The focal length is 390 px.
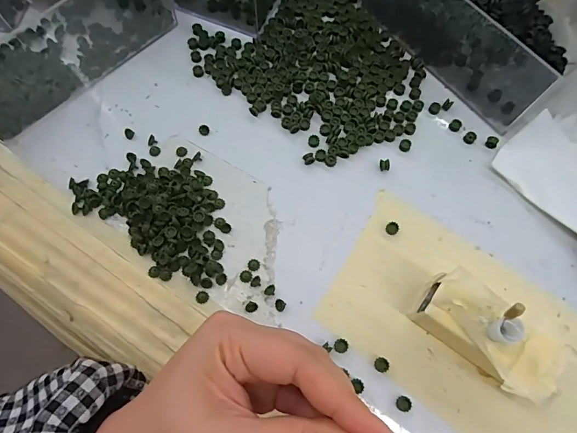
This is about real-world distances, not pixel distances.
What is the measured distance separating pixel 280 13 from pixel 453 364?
1.004 feet

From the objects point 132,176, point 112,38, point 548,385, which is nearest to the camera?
point 548,385

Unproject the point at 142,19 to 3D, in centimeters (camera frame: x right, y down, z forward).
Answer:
(-12.4, -16.7, 33.5)

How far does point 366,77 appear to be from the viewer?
320mm

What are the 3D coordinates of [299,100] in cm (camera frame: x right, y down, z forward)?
(0.9, -9.2, 31.2)

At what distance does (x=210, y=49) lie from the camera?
33.1 centimetres

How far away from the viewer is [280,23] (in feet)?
1.106

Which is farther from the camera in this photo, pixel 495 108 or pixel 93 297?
pixel 495 108

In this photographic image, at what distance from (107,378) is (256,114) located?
0.683 ft

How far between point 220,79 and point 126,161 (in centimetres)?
9.9

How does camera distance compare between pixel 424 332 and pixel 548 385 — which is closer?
pixel 548 385

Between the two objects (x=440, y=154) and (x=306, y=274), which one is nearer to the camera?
(x=306, y=274)

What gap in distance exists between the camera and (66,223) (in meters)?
0.275

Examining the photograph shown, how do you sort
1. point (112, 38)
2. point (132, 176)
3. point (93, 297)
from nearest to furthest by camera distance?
point (93, 297)
point (132, 176)
point (112, 38)

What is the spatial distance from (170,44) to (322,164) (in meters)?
0.167

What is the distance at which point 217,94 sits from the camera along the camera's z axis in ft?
1.044

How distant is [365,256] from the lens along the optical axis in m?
0.275

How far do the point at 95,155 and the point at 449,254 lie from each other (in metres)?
0.268

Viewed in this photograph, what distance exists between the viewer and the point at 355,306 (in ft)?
0.865

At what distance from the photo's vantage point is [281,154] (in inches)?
11.84

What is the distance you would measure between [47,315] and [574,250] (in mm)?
366

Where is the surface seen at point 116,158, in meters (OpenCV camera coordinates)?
(-0.129, -0.043, 0.296)

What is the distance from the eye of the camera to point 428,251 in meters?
0.275
